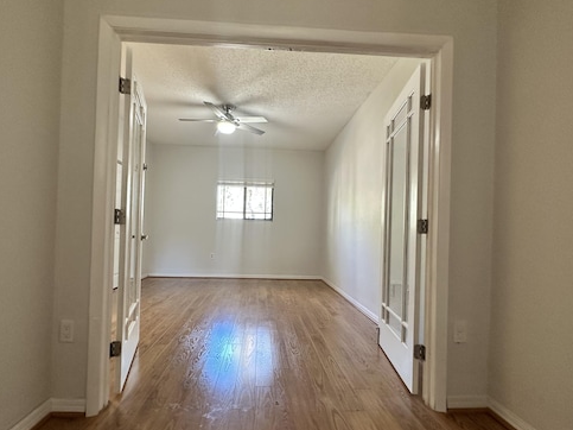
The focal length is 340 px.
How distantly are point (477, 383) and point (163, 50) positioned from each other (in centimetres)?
357

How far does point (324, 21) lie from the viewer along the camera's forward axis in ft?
6.08

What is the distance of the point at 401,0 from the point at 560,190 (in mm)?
1238

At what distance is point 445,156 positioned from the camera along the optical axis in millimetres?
1863

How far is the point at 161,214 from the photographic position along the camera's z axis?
23.7 ft

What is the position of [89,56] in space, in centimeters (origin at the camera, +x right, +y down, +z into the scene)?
(-100, -79, 173)

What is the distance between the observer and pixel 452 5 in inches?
75.3

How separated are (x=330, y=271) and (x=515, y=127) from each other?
496 centimetres

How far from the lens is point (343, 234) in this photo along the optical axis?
5.55 m

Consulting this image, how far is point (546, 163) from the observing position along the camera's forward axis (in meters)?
1.54

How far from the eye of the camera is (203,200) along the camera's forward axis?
733cm

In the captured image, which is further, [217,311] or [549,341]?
[217,311]

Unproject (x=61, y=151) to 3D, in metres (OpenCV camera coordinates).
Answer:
(-1.13, -0.31, 1.70)

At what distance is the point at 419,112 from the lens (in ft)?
6.79

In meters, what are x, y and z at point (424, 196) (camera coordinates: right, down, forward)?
(0.77, -0.10, 1.96)

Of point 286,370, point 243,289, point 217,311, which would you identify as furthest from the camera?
point 243,289

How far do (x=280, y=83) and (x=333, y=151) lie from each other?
2787mm

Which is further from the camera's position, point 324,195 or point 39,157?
point 324,195

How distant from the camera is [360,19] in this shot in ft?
6.12

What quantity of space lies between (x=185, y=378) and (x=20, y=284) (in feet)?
3.51

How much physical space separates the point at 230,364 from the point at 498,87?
2.32 metres

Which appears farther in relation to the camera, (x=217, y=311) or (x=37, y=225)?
(x=217, y=311)

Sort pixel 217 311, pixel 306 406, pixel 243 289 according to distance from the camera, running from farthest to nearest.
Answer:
1. pixel 243 289
2. pixel 217 311
3. pixel 306 406
